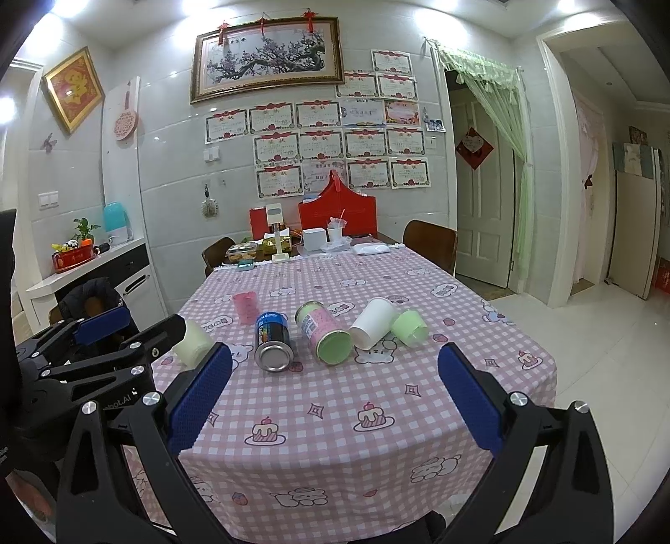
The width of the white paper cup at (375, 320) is 6 cm.
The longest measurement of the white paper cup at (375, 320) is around 10 cm.
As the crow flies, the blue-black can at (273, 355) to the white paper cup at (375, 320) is 19 cm.
